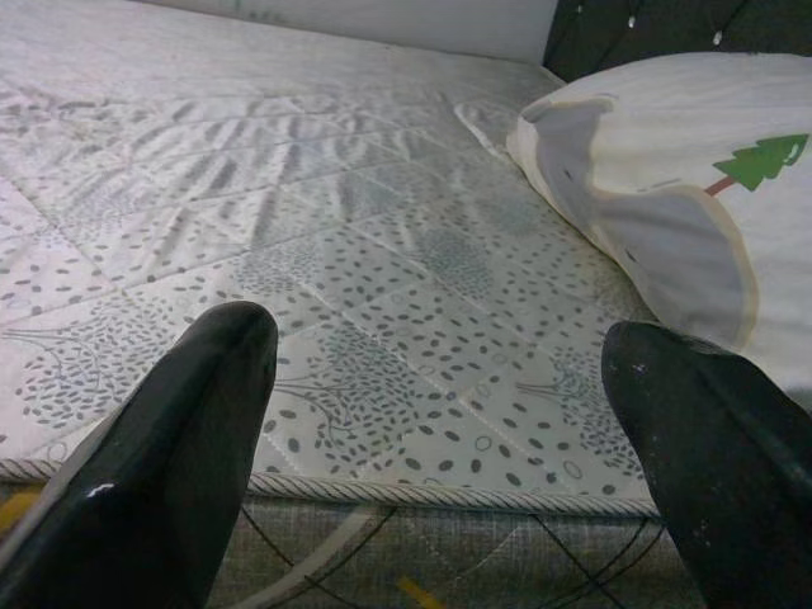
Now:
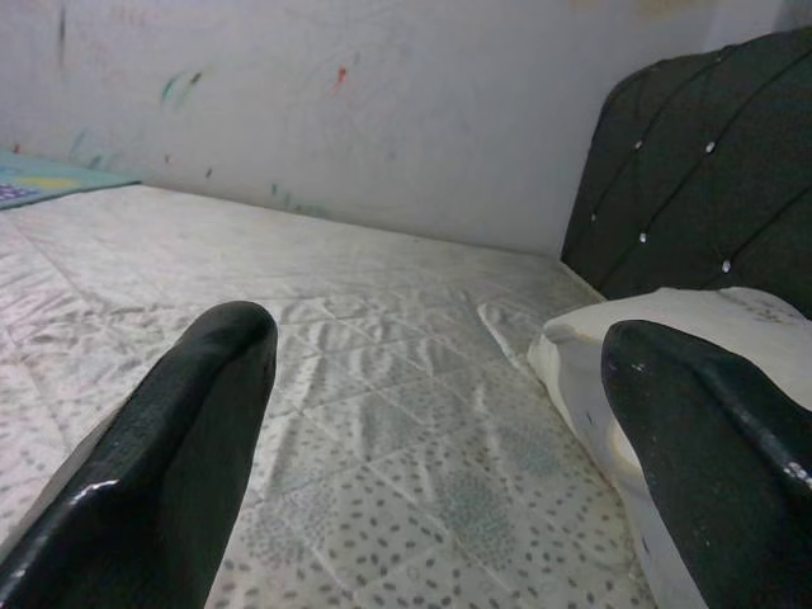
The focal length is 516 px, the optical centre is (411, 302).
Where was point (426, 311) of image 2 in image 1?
[401, 108]
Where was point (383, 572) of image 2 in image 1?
[369, 299]
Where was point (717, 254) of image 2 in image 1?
[709, 26]
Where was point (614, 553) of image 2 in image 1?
[584, 289]
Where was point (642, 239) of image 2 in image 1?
[631, 24]
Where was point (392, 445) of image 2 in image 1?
[372, 211]
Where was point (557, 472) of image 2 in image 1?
[533, 233]
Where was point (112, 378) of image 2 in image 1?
[74, 159]
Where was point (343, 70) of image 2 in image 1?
out of view
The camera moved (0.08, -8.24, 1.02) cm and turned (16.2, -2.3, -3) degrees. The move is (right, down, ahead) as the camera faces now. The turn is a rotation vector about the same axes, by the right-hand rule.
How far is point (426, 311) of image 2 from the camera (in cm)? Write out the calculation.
Match in image 1: (401, 108)
Lens distortion: small
Without the rotation = (401, 108) rotated by (-16.2, 2.3, 3) degrees = (428, 262)
Shift in y = 262 - 311 = -49 px
Pixels from centre = 262 - 302 = -40 px
Depth = (focal length * move down - pixels from centre * move ahead) / shift = (516 * (-8.24) - (-40) * 1.02) / (-49) = (-4251.84 - (-40.8)) / (-49) = -4211.04 / (-49) = 85.9 cm
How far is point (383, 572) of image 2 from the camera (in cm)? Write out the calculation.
Match in image 1: (369, 299)
Lens distortion: small
Without the rotation = (369, 299) rotated by (-16.2, 2.3, 3) degrees = (385, 447)
Shift in y = 447 - 572 = -125 px
Pixels from centre = 447 - 302 = 145 px
Depth = (focal length * move down - pixels from centre * move ahead) / shift = (516 * (-8.24) - 145 * 1.02) / (-125) = (-4251.84 - 147.9) / (-125) = -4399.74 / (-125) = 35.2 cm
